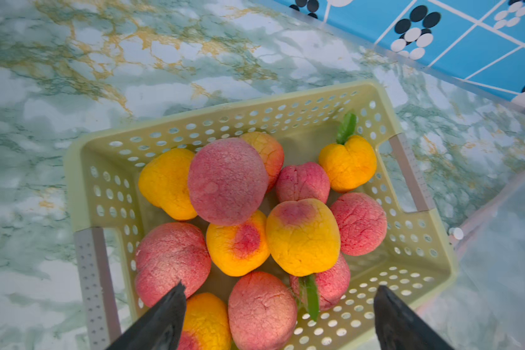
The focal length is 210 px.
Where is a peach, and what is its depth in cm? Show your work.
Position in the image: (227, 181)
Edge pixels: (188, 186), (268, 178)
Size in the image = sqrt((268 - 188)**2 + (186 - 178)**2) = 80 px
Physical size ~ 6.6 cm
Depth = focal length * physical size / size in the image = 210 * 6.6 / 80 = 17.3 cm
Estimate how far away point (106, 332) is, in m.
0.14
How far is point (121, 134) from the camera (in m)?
0.17
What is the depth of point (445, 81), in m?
0.40
